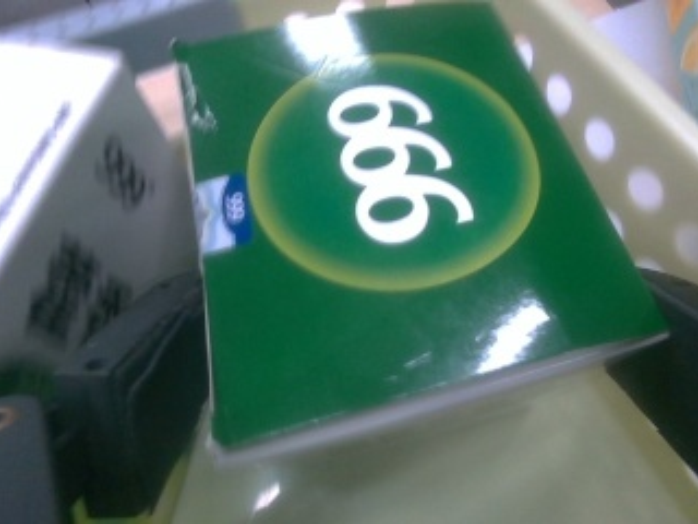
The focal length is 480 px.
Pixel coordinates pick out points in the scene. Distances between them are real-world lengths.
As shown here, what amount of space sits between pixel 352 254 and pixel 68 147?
0.047 metres

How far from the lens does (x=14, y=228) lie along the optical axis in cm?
6.8

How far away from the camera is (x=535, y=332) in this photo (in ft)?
0.246

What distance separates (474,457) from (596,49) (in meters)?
0.110

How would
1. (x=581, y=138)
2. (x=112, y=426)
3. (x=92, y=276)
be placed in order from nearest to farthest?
1. (x=112, y=426)
2. (x=92, y=276)
3. (x=581, y=138)

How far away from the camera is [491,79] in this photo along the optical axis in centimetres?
9.8

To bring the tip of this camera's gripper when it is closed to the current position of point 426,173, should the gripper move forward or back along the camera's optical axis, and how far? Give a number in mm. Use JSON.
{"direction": "back", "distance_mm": 25}

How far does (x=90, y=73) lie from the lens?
0.263 ft

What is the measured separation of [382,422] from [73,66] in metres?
0.077

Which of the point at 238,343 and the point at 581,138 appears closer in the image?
the point at 238,343

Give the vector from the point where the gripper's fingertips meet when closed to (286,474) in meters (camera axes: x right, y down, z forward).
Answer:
(-0.033, 0.053, 0.023)

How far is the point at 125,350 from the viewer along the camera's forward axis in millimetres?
65

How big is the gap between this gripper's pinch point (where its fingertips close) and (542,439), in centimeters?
6.6

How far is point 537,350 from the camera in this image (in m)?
0.074

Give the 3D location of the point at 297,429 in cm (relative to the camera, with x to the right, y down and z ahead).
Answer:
(-0.8, 2.5, 7.1)

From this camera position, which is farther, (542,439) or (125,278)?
(542,439)

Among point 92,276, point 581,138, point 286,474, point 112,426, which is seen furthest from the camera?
point 286,474

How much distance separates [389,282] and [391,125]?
33 millimetres

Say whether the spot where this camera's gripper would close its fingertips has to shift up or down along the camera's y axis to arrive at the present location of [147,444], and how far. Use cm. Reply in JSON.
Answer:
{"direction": "down", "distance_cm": 1.7}

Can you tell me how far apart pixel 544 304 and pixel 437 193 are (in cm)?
2.7

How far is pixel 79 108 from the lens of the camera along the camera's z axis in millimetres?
77

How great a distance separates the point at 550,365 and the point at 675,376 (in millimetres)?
18

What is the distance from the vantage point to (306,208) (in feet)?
0.281

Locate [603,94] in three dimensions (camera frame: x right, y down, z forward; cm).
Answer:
(5.4, -3.5, 9.8)

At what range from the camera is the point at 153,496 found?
67 millimetres

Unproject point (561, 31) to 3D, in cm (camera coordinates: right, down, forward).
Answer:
(4.7, -5.1, 10.2)

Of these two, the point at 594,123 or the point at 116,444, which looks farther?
the point at 594,123
